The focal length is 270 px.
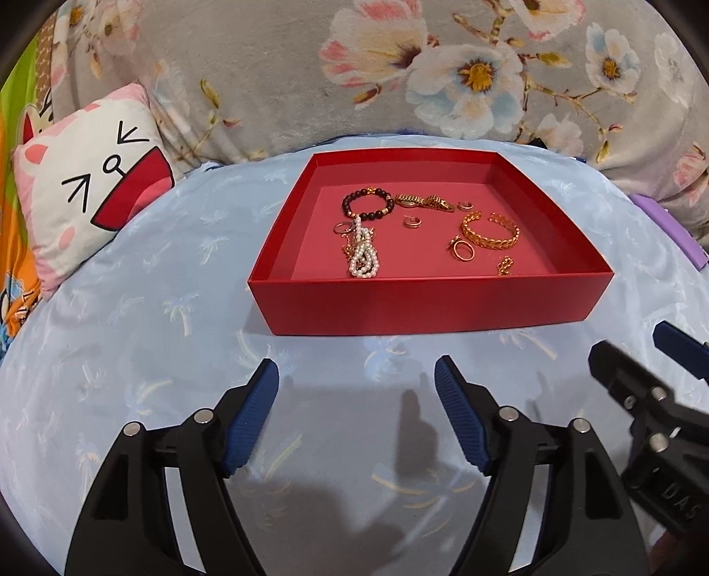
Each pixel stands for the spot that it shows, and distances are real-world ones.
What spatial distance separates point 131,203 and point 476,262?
51.9cm

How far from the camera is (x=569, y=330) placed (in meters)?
0.154

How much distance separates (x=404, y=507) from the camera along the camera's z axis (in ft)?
0.310

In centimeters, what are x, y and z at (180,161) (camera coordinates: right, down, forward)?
(-39.3, -28.4, 47.3)

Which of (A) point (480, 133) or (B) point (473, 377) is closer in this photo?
(B) point (473, 377)

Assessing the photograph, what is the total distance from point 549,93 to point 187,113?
0.702 meters

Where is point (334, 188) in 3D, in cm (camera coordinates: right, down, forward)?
(-2.6, -12.7, 33.2)

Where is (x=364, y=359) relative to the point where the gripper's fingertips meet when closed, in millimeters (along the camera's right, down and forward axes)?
(6, 8, 29)

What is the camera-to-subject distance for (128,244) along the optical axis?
307 millimetres

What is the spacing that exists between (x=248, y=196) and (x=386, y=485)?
36.6cm

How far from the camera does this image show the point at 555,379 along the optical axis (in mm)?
130

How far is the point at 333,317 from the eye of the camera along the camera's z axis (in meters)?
0.158

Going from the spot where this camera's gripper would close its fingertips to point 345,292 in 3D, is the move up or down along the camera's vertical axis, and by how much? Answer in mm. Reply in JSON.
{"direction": "up", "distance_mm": 32}

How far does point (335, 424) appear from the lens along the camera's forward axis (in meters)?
0.130

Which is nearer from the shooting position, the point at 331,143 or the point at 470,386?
the point at 470,386

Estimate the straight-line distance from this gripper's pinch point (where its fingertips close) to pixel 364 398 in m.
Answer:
0.028

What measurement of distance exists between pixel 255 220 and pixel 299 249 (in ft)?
0.328

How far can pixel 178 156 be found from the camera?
1.526ft

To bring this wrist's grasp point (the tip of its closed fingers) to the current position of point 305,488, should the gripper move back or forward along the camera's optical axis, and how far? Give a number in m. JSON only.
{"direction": "back", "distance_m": 0.026}

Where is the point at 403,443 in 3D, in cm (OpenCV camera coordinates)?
(2.4, 7.8, 11.9)

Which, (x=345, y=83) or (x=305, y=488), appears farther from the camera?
(x=345, y=83)

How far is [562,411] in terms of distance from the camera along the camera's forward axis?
11.4cm

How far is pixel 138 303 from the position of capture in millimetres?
209

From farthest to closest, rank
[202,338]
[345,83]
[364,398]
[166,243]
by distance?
[345,83] > [166,243] > [202,338] > [364,398]

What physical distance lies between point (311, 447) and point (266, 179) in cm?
36.6

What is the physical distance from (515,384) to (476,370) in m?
0.027

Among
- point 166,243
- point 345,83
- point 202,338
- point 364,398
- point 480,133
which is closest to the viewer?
point 364,398
